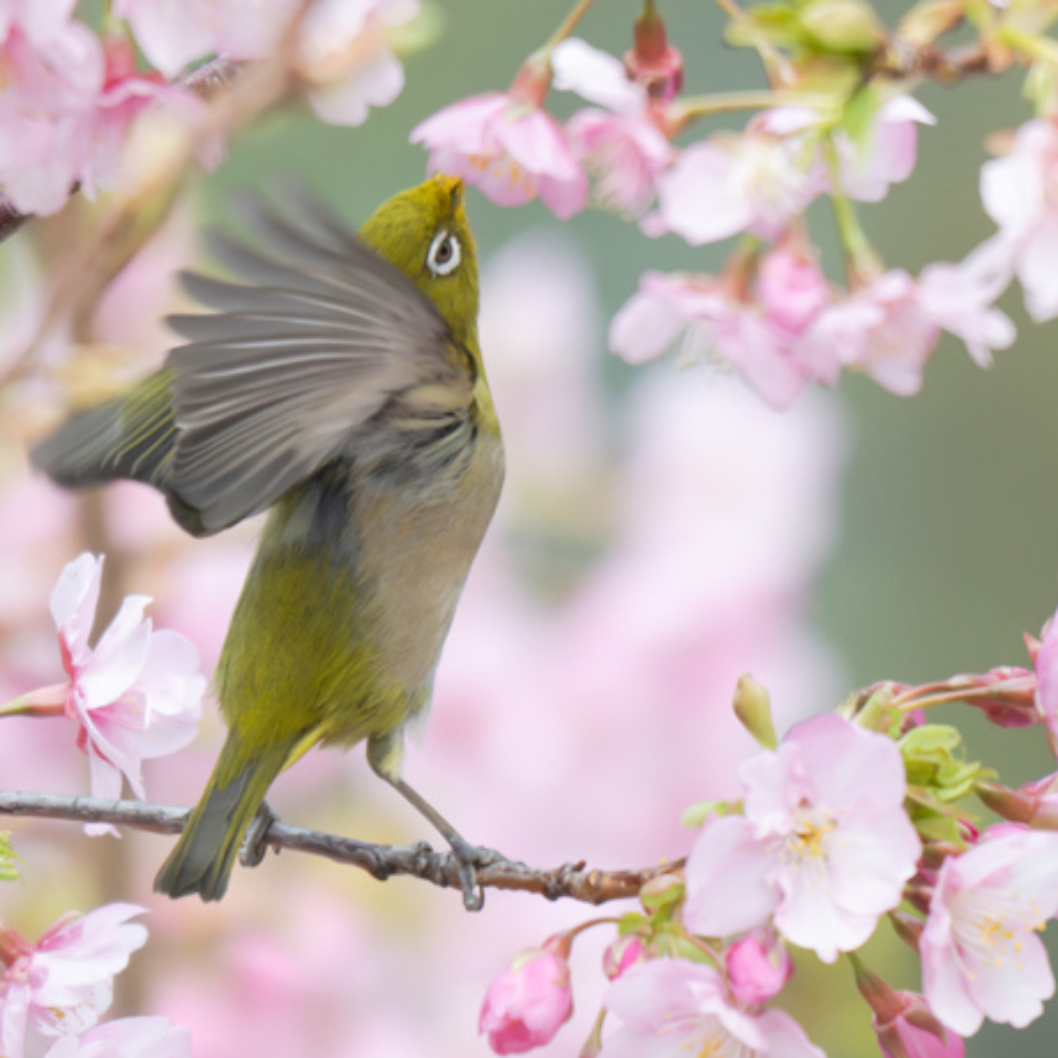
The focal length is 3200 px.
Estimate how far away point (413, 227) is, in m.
0.545
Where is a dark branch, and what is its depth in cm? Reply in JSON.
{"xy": [21, 807], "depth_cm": 40.6}
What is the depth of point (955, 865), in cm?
39.7
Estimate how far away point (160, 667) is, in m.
0.436
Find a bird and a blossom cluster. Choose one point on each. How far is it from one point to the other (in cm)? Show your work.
Bird: at (330, 473), depth ~ 54.8 cm
Blossom cluster: at (830, 164), depth ~ 47.5 cm
Difference across the image ~ 8.7 cm
Depth difference = 54.8 - 47.5 = 7.3 cm
Distance = sqrt(difference across the image**2 + depth difference**2) = sqrt(8.7**2 + 7.3**2) = 11.4 cm
